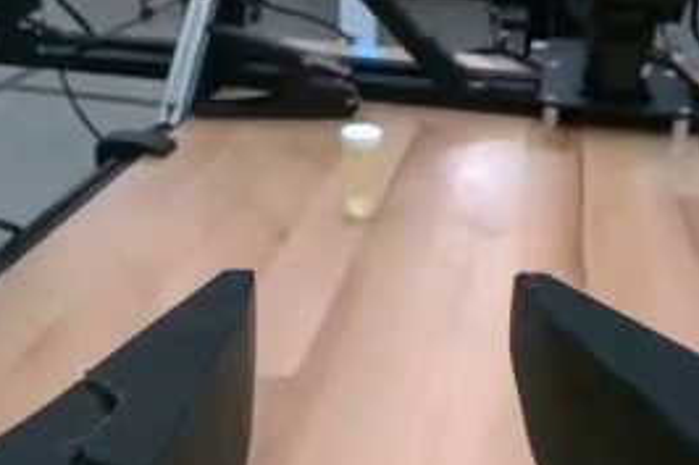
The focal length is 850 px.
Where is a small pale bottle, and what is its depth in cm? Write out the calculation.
Position in the image: (363, 137)
Edges: (361, 124), (361, 219)
Apparent span = 219 - 124 = 95 px
Real span ≈ 6.7 cm
Distance = focal length · real span / apparent span = 850 · 6.7 / 95 = 59.9 cm
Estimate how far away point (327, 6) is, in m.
0.888
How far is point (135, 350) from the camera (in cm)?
8.1
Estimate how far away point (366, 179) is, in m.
0.573
